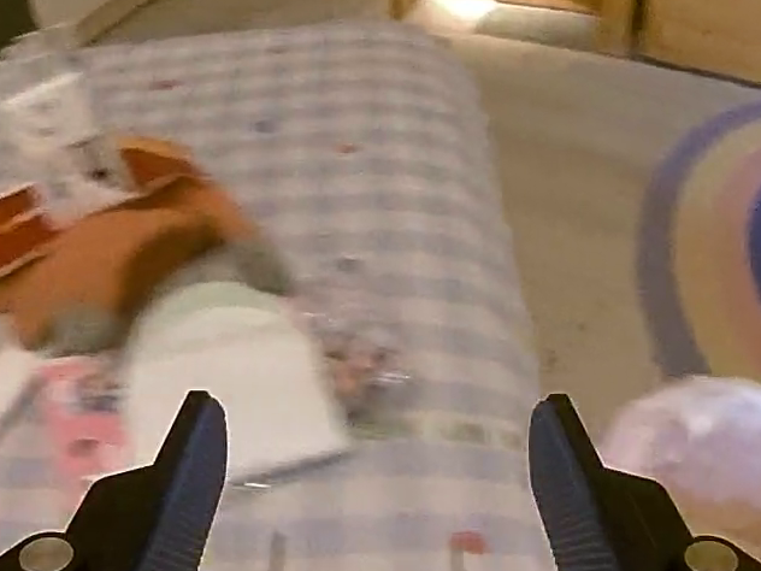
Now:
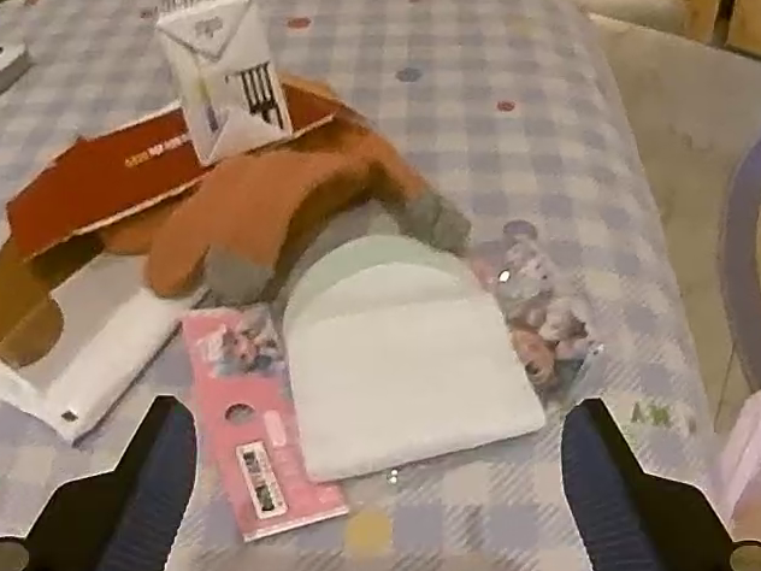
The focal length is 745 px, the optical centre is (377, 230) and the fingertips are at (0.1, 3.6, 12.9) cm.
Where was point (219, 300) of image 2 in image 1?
[71, 349]
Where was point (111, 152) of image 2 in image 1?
out of view
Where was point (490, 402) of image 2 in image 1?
[301, 428]
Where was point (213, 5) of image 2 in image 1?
[48, 87]
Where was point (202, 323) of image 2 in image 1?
[57, 370]
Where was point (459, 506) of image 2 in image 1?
[273, 521]
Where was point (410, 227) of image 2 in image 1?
[238, 272]
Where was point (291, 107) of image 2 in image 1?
[135, 170]
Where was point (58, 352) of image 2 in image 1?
out of view
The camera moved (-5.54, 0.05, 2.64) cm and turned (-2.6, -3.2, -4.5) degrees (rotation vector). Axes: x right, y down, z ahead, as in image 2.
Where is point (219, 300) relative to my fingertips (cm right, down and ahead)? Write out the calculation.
Match in image 1: (71, 349)
Lens distortion: too large to triangulate
Depth by eye ≈ 28.3 cm
Right of the camera = (x - centre x) * depth / focal length = (219 - 377) * 28.3 / 745 = -6.0 cm
Down from the camera = (y - centre y) * depth / focal length = (300 - 230) * 28.3 / 745 = 2.7 cm
Offset = (right, down, depth) - fingertips = (-6.0, 2.7, 28.3) - (0.1, 3.6, 12.9) = (-6.1, -0.9, 15.4) cm
Would the fingertips close on that exact spot? no
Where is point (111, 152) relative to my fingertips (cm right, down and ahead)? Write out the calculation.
Match in image 1: out of view, so can't triangulate
Depth by eye ≈ 31.9 cm
Right of the camera ≈ -12.0 cm
Down from the camera ≈ -3.5 cm
Offset = (right, down, depth) - fingertips = (-12.0, -3.5, 31.9) - (0.1, 3.6, 12.9) = (-12.1, -7.1, 19.0) cm
Would the fingertips close on that exact spot? no
